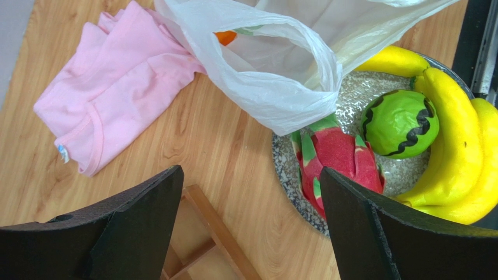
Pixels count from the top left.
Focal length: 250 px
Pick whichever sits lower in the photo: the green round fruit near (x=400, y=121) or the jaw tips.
The jaw tips
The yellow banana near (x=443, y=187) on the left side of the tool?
No
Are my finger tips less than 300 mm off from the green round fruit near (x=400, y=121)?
Yes
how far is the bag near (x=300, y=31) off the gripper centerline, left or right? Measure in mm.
right by 41
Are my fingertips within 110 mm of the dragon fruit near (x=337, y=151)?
No
